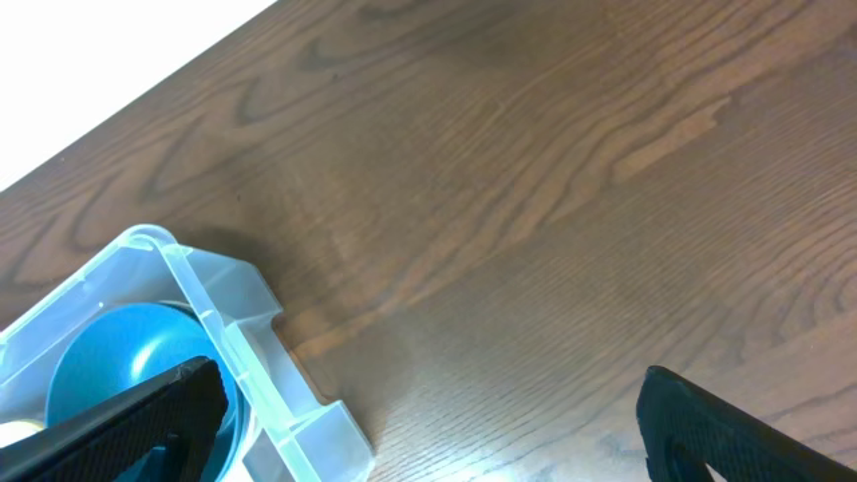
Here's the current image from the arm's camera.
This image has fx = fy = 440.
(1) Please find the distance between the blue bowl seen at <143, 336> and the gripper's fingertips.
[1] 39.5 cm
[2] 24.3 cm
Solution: 1
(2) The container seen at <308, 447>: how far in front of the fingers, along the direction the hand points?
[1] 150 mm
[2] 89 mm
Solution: 1
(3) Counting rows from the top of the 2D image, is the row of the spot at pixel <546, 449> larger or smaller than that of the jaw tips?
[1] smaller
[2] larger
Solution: 2
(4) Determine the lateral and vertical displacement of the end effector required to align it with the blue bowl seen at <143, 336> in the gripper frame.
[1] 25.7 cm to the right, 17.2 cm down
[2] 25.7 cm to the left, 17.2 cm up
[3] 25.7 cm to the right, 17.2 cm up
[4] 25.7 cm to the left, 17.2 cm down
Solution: 4
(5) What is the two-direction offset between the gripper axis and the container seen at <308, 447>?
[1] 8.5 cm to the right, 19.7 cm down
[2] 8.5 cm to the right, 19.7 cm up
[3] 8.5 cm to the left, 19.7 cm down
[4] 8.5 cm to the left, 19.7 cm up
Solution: 3
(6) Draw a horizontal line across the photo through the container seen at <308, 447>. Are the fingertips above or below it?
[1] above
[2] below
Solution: 1
